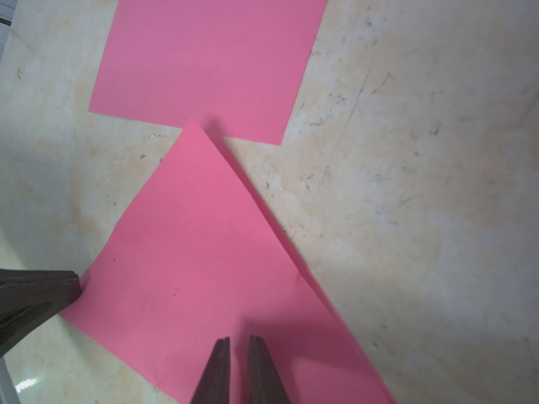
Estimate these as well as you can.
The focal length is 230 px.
Using the camera on my hand, how far up or down is the pink paper seen at (193, 276) from where I point in cm?

Up by 1.1 cm.

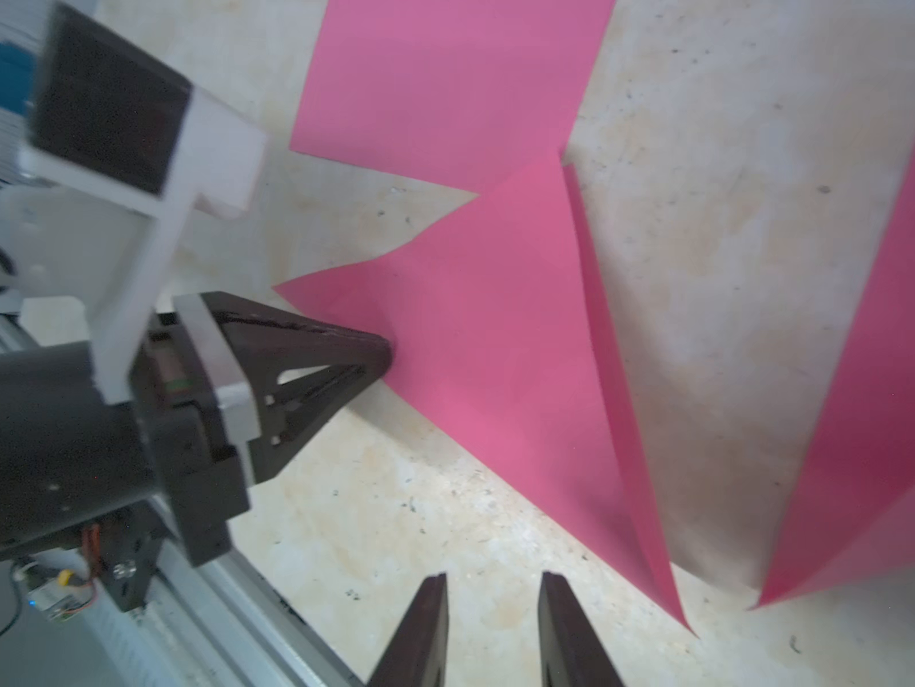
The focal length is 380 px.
Using the camera on my hand, how far up or down is the pink paper seen at (486, 296) from where I point?
(a) up by 3.1 cm
(b) down by 3.1 cm

a

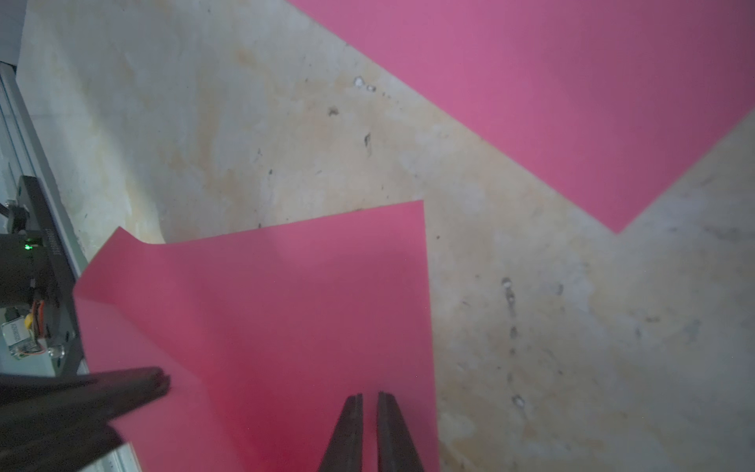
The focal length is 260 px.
Using the camera on my hand, how far up or down is the pink sheet seen at (279, 318) from where I point in cm?

Up by 1.0 cm.

